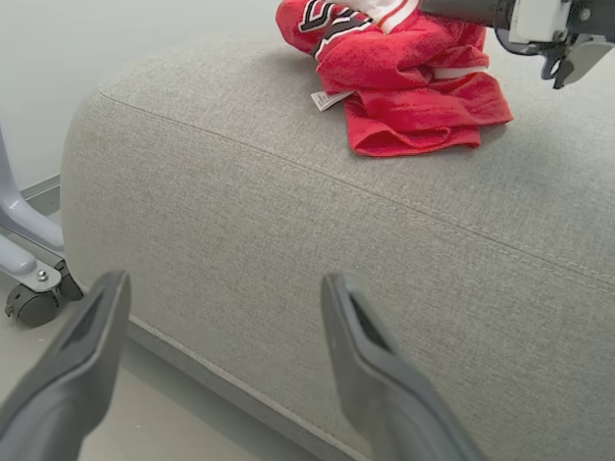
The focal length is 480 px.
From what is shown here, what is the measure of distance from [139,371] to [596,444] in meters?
0.445

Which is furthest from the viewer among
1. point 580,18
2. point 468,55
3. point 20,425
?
point 468,55

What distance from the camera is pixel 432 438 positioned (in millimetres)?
71

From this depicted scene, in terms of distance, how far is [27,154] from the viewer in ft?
2.231

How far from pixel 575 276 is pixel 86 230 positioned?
396 mm

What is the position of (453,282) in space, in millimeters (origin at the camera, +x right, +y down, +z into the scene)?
(91, 34, 325)

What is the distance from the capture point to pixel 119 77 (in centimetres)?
43.9

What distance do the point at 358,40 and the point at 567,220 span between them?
17.7cm

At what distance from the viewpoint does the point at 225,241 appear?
14.71 inches

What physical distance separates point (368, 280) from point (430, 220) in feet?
0.180

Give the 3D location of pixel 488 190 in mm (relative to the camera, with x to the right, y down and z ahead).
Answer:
(116, -25, 342)

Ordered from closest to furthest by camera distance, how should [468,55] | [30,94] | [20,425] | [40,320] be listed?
1. [20,425]
2. [468,55]
3. [40,320]
4. [30,94]

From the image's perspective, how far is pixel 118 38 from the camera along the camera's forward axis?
0.771 meters

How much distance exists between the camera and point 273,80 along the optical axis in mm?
424

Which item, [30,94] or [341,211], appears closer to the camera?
[341,211]

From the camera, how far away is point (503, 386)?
0.325 meters

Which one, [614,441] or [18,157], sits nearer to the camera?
[614,441]

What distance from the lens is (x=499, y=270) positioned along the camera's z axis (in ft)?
1.052

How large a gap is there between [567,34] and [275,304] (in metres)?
0.244

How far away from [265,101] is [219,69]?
0.069 meters

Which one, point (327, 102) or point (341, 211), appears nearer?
point (341, 211)

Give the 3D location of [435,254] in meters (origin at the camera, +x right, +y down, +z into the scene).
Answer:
(0.080, 0.016, 0.328)

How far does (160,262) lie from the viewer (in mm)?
411
